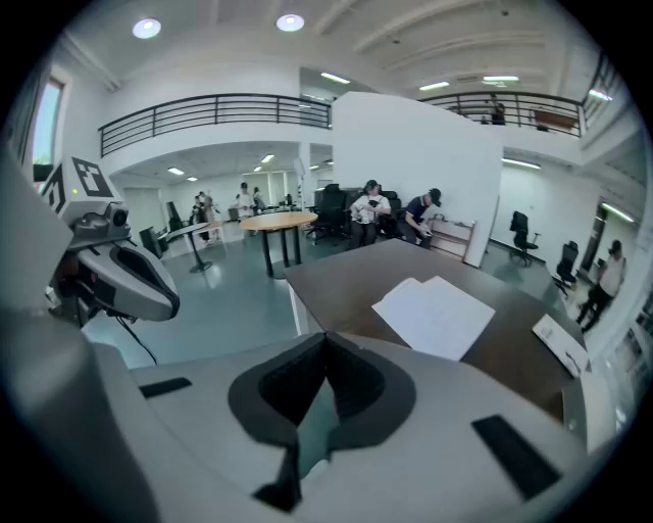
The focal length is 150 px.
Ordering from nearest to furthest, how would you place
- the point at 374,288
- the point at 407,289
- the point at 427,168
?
the point at 407,289 < the point at 374,288 < the point at 427,168

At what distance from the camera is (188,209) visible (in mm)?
4549

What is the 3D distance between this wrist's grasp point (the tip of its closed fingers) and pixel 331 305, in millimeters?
385

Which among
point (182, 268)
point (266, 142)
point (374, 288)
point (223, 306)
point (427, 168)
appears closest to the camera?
point (374, 288)

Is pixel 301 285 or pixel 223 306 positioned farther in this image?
pixel 223 306

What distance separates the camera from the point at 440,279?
0.571 m

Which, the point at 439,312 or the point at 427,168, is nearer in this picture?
the point at 439,312

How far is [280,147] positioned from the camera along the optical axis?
12.936 feet

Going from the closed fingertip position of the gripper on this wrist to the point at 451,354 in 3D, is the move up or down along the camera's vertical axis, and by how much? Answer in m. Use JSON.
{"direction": "down", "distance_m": 0.174}

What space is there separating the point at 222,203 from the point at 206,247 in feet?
7.804

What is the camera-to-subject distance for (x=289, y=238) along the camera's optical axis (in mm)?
3712

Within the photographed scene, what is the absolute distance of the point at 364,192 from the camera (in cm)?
258.0

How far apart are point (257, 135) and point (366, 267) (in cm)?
436.2

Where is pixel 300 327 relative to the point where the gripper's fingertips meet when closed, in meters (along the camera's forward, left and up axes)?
(0.682, 0.129, -0.319)

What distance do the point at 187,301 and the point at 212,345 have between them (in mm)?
1026

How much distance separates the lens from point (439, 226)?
225.1 cm

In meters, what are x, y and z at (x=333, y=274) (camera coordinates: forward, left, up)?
(0.652, -0.032, -0.067)

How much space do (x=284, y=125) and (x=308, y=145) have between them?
872 mm

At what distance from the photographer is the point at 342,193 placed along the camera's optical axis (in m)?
3.031

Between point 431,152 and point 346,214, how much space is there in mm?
1927

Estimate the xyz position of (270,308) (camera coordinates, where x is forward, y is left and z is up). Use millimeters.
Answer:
(1656, 622, -574)

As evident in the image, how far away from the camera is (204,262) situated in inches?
110.85

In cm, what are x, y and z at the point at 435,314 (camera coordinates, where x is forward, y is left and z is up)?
(36.3, -30.5, -15.4)

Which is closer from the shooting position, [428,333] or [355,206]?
[428,333]

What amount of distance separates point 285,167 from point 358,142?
2.952 m

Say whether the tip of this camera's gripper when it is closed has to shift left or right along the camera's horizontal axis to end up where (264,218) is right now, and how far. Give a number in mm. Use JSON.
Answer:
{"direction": "left", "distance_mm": 816}

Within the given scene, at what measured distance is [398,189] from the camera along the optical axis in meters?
2.774
